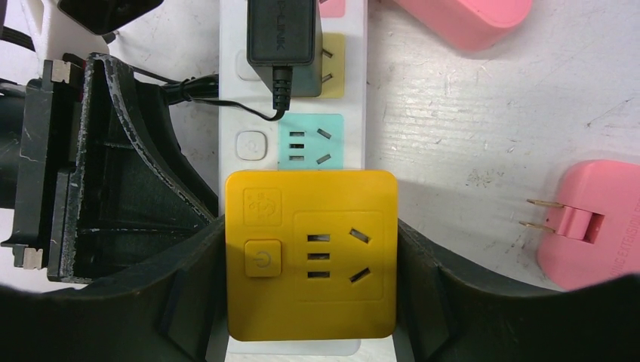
Q1. nearer the camera? point [210, 219] or point [304, 252]
A1. The closer one is point [304, 252].

Q2. nearer the camera? point [429, 154] or point [295, 310]
A2. The closer one is point [295, 310].

Q3. nearer the camera? point [147, 62] or point [417, 344]
A3. The closer one is point [417, 344].

Q4. Quick one: depth of point [333, 45]?
A4. 17.2 centimetres from the camera.

Q5. What's the straight distance from point [417, 344] over to point [333, 45]?
A5. Estimated: 14.3 centimetres.

Q6. need distance point [147, 62] to point [210, 219]
A6. Around 18.0 centimetres.

